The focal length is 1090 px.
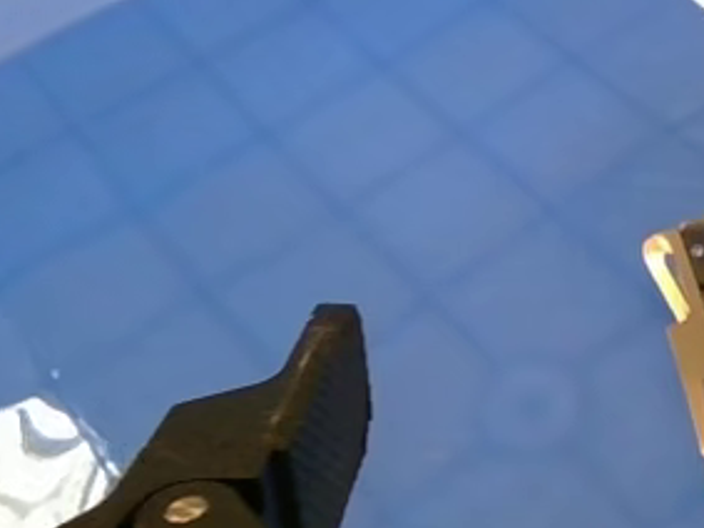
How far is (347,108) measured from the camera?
277mm

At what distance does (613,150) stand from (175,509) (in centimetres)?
15.9

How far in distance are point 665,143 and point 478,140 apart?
4.4 centimetres

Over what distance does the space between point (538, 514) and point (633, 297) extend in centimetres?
5.1

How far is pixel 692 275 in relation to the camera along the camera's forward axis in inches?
7.82

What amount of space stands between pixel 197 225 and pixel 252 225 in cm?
1.3

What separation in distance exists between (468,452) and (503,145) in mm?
80

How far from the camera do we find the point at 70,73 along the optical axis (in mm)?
310

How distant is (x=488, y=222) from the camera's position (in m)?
0.242

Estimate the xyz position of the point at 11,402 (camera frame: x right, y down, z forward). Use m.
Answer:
(-0.068, 0.029, 0.245)

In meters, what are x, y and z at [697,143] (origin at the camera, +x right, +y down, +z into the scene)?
(0.080, -0.028, 0.241)

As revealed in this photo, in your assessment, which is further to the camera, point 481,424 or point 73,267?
point 73,267

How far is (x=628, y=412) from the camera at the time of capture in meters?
0.204

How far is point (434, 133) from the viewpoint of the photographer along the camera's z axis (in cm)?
26.4

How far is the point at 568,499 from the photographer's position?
197 mm

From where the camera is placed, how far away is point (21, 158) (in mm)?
292

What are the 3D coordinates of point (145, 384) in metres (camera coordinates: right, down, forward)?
(-0.041, 0.025, 0.239)

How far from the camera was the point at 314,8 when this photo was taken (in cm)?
30.4

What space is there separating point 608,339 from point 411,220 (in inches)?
2.22
